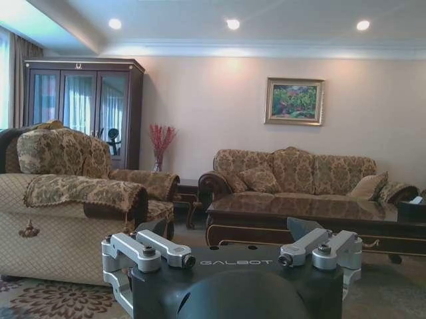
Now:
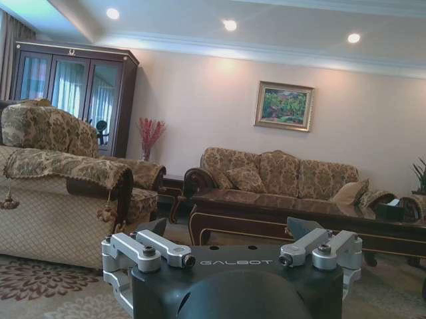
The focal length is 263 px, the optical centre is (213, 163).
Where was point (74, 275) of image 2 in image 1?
[98, 295]
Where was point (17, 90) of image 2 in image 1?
[30, 107]
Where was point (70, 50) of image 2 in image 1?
[77, 64]
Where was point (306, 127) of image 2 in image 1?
[318, 121]
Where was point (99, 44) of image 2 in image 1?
[104, 55]
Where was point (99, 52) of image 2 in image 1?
[105, 63]
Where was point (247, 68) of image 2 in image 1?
[254, 66]
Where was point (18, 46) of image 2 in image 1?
[27, 65]
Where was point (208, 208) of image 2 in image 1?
[224, 220]
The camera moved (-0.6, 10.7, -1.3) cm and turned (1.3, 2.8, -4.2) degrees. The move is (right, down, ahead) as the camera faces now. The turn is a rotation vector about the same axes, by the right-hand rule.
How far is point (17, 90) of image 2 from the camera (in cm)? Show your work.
Same point in image 1: (30, 107)
Lens distortion: small
Without the rotation = (30, 107) rotated by (-1.3, -2.8, 4.2) degrees = (16, 97)
Parallax in y = 97 - 90 = 7 px, too small to triangulate
Depth ≈ 332.1 cm
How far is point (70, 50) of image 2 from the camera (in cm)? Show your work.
Same point in image 1: (77, 64)
Lens distortion: small
Without the rotation = (77, 64) rotated by (-1.3, -2.8, 4.2) degrees = (69, 58)
Parallax in y = 58 - 50 = 8 px, too small to triangulate
Depth ≈ 322.8 cm
